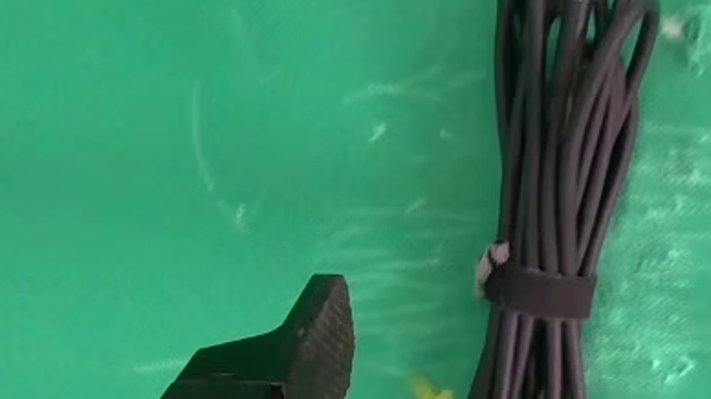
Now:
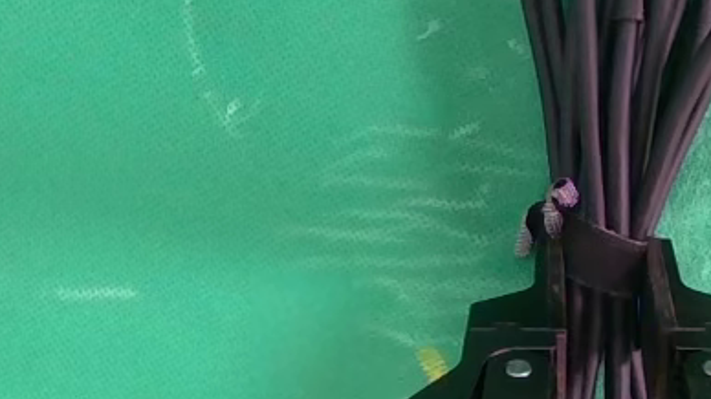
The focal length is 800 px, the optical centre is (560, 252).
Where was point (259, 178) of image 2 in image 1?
[267, 262]
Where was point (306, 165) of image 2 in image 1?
[301, 247]
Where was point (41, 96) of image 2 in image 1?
[98, 222]
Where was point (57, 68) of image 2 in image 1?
[107, 200]
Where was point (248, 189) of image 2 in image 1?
[260, 271]
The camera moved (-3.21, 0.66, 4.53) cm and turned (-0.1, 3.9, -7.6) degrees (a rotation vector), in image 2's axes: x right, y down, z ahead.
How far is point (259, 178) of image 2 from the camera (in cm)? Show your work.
Match in image 1: (267, 262)
Lens distortion: small
With the camera's turn undone = (267, 262) rotated by (0.1, -3.9, 7.6) degrees = (205, 217)
Shift in x = 205 − 259 = -54 px
Pixels from centre = 205 − 560 = -355 px
Depth = (focal length × move right − pixels from centre × move ahead) / shift = (800 × (-3.21) − (-355) × 4.53) / (-54) = (-2568 − (-1608.15)) / (-54) = -959.85 / (-54) = 17.8 cm
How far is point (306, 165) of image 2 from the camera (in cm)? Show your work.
Match in image 1: (301, 247)
Lens distortion: small
With the camera's turn undone = (301, 247) rotated by (0.1, -3.9, 7.6) degrees = (243, 207)
Shift in x = 243 − 306 = -63 px
Pixels from centre = 243 − 560 = -317 px
Depth = (focal length × move right − pixels from centre × move ahead) / shift = (800 × (-3.21) − (-317) × 4.53) / (-63) = (-2568 − (-1436.01)) / (-63) = -1131.99 / (-63) = 18.0 cm
